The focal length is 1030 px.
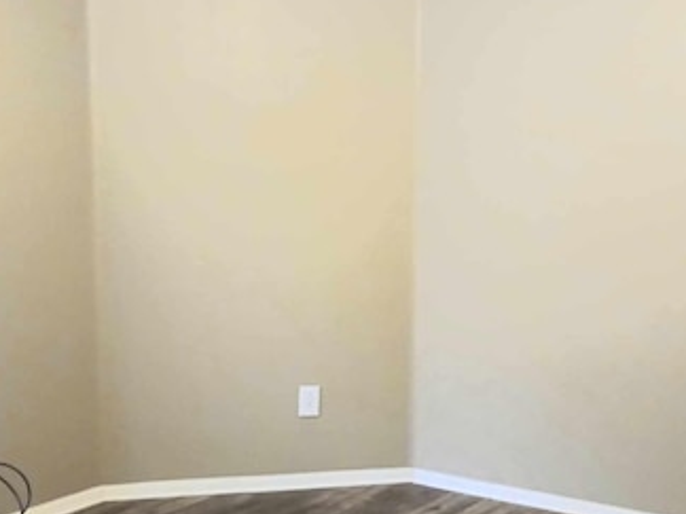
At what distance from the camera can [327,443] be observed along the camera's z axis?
4171mm

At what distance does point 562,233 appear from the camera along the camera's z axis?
151 inches

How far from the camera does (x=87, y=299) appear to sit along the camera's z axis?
3.99 metres

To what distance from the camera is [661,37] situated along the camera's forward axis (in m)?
3.58

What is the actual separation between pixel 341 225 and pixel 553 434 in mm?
1166

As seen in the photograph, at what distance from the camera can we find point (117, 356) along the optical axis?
4.03 meters

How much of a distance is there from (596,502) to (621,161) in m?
1.28

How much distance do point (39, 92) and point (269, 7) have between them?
35.3 inches

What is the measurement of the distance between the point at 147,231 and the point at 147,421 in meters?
0.74

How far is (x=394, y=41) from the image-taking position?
4.11 metres

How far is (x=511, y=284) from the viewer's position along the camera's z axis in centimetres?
396

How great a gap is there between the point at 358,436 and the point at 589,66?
1717 mm

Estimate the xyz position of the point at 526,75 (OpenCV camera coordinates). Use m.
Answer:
(0.69, -0.68, 3.88)

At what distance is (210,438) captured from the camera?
4.09m

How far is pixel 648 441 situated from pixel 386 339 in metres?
1.13

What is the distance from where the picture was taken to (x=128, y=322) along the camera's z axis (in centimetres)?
402

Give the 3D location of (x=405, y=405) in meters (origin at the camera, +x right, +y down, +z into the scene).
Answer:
(0.26, 0.61, 4.24)

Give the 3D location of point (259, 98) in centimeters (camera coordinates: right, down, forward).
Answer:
(-31, -60, 401)
